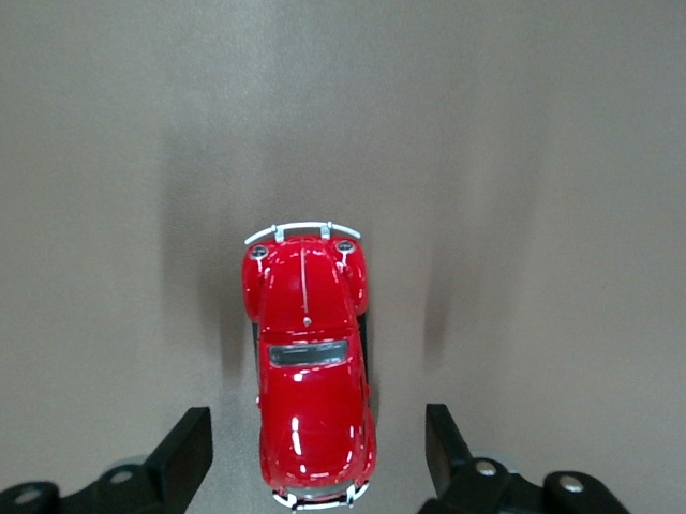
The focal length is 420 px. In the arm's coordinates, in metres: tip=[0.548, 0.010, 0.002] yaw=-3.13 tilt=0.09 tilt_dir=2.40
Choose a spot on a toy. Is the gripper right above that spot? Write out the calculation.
Toy: at (309, 365)
Where the gripper would land: (320, 418)
Offset right in the image ≈ -0.003 m
Offset up in the image ≈ 0.029 m
Image right, in the arm's axes = (cos(yaw), sin(yaw)) = (cos(-3.13), sin(-3.13)) = (-1.000, -0.012)
Image up, in the arm's axes = (-sin(yaw), cos(yaw)) = (0.012, -1.000)
Move = offset right × image right + offset up × image up = -0.003 × (-1.000, -0.012) + 0.029 × (0.012, -1.000) = (0.003, -0.029) m
Goal = tip + move = (0.548, 0.010) + (0.003, -0.029) = (0.551, -0.019) m
Distance to move = √(0.003² + (-0.029)²) = 0.029 m
Lined up (within 0.02 m)? 0.029 ≥ 0.02, so no
